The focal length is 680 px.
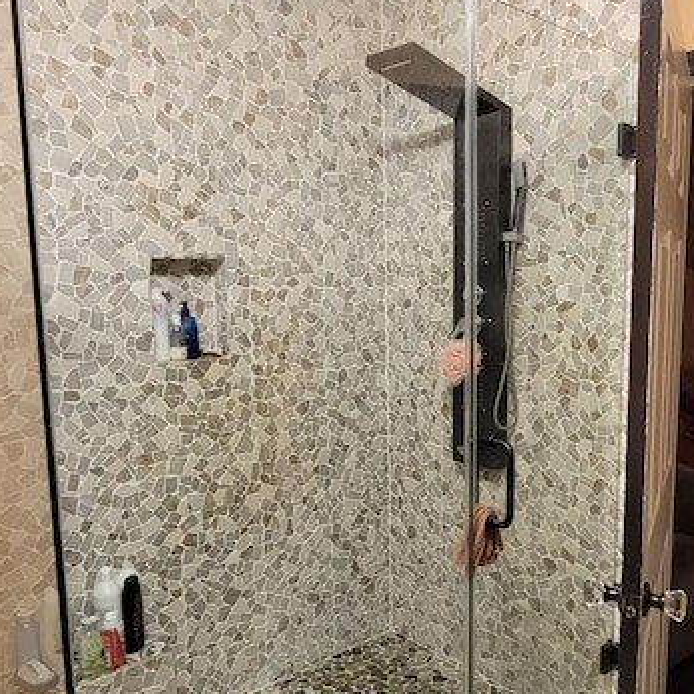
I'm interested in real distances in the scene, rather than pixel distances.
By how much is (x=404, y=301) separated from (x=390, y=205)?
1.18 ft

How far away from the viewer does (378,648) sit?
2.58 m

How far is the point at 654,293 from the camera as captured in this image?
3.53 ft

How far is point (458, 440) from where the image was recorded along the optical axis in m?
2.29

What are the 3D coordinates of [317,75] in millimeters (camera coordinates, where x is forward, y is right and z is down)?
(2396, -80, -901)

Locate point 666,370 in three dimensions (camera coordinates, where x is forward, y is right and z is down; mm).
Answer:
(1324, 656, 48)

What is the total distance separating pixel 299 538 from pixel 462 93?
5.20ft

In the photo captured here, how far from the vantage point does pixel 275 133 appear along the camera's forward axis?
232cm

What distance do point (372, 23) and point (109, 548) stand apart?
1.95 m

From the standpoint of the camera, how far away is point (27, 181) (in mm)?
1126

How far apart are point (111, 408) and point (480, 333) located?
1.11 m

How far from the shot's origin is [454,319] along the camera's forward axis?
2272mm

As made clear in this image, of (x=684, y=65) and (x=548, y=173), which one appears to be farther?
(x=548, y=173)

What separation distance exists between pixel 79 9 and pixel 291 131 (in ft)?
2.19

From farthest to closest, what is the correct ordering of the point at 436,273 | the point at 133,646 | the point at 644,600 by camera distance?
the point at 436,273 > the point at 133,646 > the point at 644,600

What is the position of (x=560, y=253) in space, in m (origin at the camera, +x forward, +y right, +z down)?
(2.10, 0.68, -0.29)

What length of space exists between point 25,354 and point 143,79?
112 cm

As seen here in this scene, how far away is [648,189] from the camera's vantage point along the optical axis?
3.33 ft

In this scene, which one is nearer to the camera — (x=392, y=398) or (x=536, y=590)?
(x=536, y=590)

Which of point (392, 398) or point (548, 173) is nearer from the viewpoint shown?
point (548, 173)

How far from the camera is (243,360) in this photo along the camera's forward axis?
2.30 meters

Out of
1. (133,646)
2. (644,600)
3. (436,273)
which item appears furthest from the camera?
(436,273)

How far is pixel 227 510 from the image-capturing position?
228 cm
